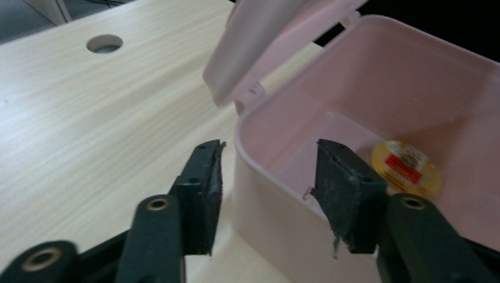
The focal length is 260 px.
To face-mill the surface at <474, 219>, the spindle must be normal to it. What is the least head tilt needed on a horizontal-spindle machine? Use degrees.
about 79 degrees
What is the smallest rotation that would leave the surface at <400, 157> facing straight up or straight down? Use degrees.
about 5 degrees
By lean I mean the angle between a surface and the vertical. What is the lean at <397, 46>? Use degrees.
about 7 degrees
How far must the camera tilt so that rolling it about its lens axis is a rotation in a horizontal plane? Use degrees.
about 38 degrees
